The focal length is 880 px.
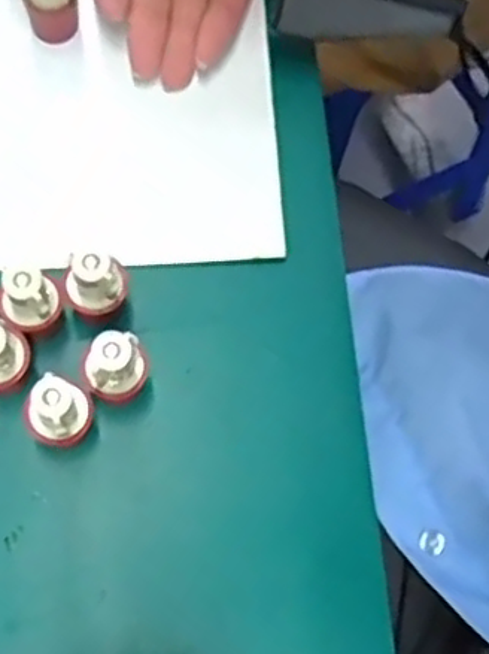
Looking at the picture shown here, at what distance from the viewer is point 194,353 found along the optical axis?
0.34 metres

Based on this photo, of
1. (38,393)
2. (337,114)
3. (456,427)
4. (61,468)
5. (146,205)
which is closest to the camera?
(38,393)

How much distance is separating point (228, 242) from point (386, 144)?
868 millimetres

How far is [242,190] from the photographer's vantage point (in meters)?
0.36

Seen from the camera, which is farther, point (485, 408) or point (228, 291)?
point (485, 408)

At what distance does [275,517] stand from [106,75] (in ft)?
0.64

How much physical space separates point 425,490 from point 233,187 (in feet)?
0.56

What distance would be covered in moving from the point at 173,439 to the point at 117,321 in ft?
0.16

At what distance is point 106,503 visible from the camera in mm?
323

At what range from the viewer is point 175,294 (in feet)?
1.12

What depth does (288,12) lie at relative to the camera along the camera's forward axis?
35.1cm

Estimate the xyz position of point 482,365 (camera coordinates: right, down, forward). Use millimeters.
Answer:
(116, 19, 440)

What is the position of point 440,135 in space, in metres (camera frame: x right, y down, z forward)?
(0.247, -0.242, 1.144)

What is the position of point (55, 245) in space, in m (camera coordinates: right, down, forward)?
(-0.077, -0.033, 0.354)

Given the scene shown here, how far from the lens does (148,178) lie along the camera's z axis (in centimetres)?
36.2

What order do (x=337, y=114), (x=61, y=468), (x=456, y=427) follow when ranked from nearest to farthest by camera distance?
(x=61, y=468) → (x=456, y=427) → (x=337, y=114)

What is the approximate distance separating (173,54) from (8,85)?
72 millimetres

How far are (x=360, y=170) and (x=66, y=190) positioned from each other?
0.85 meters

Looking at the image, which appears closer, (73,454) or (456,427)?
(73,454)

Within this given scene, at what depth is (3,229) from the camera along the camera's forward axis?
356 millimetres

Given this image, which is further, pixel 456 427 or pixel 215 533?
pixel 456 427

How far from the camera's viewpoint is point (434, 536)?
416 millimetres

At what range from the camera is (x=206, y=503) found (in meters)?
0.33
